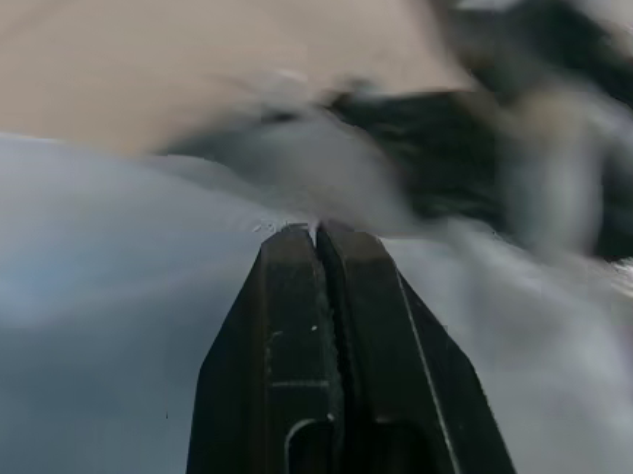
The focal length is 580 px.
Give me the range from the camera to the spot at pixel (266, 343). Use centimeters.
It's about 6.4 centimeters away.
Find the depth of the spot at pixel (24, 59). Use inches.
9.1 inches.
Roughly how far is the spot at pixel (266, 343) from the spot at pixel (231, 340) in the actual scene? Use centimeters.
0.5 centimeters
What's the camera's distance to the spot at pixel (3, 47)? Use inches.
The depth is 9.1 inches.
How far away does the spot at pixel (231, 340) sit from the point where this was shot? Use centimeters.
6.7 centimeters or so.
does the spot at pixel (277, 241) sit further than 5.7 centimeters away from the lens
Yep
